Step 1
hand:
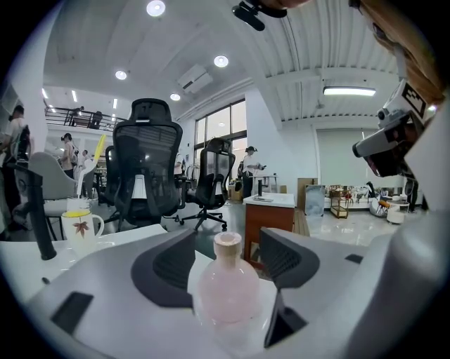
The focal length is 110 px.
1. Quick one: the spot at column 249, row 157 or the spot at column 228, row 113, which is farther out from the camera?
The spot at column 228, row 113.
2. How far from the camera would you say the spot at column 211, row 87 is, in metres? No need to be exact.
3.9 meters.
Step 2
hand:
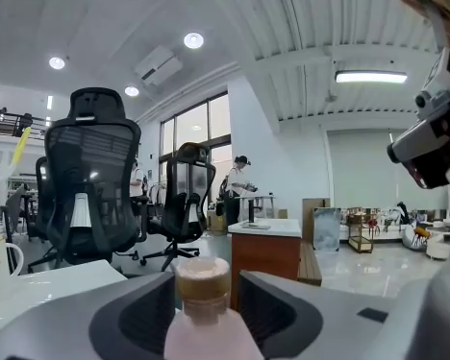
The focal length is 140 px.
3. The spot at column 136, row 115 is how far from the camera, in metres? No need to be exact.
5.0 meters.
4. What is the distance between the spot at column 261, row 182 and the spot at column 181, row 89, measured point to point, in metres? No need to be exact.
3.8 meters.
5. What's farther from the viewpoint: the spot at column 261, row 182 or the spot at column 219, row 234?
The spot at column 261, row 182.
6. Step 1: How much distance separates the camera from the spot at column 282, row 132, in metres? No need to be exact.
3.0 meters.
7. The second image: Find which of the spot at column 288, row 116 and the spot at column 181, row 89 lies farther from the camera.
The spot at column 181, row 89.
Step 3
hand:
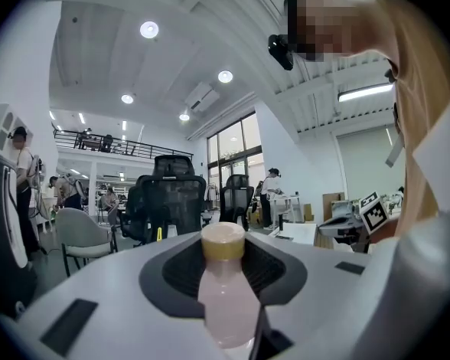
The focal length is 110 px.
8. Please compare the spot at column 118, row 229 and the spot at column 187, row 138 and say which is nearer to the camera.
The spot at column 118, row 229.
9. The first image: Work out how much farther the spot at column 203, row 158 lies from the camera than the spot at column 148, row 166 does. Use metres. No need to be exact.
0.5 meters.
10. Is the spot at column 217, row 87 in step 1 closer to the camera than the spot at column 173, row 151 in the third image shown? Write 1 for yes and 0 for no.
1
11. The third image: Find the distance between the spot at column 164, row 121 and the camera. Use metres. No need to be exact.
5.0 meters.
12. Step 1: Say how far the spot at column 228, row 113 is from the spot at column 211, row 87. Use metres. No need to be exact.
1.5 meters.
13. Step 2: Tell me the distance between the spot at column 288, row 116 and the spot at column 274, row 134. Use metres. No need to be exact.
0.5 meters.
